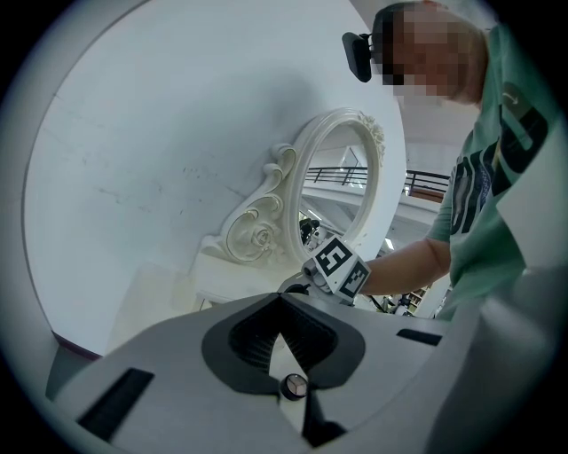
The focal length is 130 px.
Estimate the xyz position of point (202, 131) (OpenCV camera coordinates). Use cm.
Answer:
(-17.3, -21.1, 23.1)

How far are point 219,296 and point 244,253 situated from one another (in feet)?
0.445

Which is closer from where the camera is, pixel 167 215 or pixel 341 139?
pixel 167 215

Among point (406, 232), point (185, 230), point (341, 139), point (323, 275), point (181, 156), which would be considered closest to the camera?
point (323, 275)

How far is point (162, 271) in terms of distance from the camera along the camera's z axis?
26.8cm

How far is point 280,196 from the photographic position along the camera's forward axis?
335 mm

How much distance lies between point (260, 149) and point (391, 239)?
5.421 m

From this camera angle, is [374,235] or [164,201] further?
[374,235]

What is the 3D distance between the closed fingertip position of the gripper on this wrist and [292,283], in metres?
0.153

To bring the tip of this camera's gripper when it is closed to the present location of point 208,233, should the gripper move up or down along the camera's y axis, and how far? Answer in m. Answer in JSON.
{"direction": "up", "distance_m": 0.038}

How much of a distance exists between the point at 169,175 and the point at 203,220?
0.427 ft

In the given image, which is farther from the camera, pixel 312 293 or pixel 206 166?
pixel 206 166

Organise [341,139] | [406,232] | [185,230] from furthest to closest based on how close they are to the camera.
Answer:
[406,232], [341,139], [185,230]

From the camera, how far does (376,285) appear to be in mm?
229

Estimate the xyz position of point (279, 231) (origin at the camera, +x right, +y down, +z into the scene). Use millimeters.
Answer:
(-7, 12, 370)

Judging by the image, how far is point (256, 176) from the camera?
1.052 ft

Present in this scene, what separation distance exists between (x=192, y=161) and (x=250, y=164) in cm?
13.5

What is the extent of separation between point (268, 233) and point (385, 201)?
813 mm

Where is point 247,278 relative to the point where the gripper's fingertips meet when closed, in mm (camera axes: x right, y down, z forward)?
(-94, 75, 206)

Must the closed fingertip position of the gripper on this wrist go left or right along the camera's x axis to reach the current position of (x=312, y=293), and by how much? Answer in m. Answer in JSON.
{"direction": "right", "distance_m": 0.046}

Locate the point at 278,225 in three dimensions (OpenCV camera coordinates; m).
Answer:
(-0.010, -0.005, 0.362)

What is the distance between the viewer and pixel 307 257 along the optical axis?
0.459 m

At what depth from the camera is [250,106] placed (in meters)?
0.251

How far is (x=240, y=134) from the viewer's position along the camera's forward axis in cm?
26.9

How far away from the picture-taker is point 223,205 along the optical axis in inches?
12.03

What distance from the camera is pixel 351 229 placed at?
0.611m

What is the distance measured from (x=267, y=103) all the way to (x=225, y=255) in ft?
1.311
